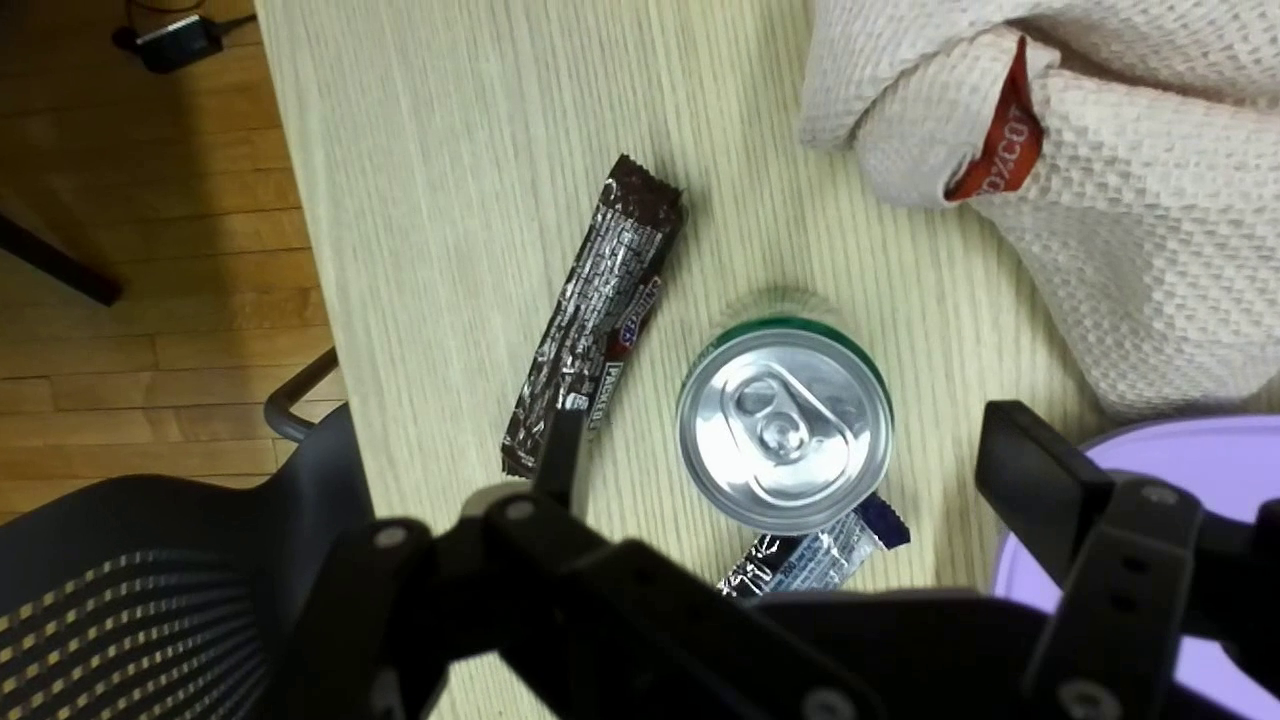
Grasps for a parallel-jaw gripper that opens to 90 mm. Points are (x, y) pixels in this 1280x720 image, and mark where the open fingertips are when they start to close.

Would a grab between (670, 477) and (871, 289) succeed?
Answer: Yes

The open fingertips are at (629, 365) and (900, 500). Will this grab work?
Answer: Yes

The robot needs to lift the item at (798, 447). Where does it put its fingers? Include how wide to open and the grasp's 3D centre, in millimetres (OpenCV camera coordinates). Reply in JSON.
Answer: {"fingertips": [[650, 410], [914, 386]], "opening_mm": 76, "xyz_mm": [38, 14, 213]}

